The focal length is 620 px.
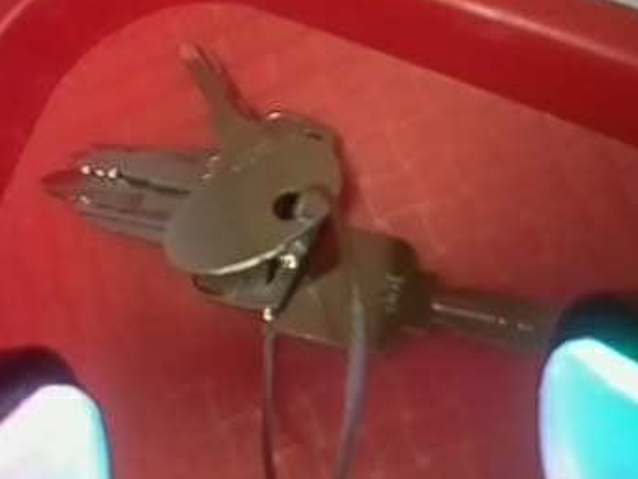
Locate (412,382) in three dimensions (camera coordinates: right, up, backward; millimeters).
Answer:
(16, -25, -112)

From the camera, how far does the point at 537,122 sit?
0.364 feet

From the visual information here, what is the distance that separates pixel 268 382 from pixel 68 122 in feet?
0.223

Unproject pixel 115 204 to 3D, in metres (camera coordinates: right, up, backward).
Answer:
(-0.040, 0.007, -0.121)

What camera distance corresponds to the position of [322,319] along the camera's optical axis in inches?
4.24

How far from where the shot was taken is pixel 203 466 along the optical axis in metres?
0.118

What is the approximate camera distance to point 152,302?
122 millimetres

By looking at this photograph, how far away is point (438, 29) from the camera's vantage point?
0.342 ft

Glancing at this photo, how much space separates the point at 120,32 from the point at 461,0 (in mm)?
72

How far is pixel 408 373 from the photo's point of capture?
112 millimetres

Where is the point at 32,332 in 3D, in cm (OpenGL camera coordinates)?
(-5.8, -1.9, -12.6)

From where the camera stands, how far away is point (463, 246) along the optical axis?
4.41 inches

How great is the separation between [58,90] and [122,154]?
0.076 feet

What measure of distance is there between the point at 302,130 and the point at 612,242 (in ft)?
0.192

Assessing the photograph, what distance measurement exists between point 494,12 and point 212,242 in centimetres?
6.0

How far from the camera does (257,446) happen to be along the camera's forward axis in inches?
4.58

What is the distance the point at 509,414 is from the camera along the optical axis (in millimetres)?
109

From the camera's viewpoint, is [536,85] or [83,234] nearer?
[536,85]

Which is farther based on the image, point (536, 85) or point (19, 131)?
point (19, 131)
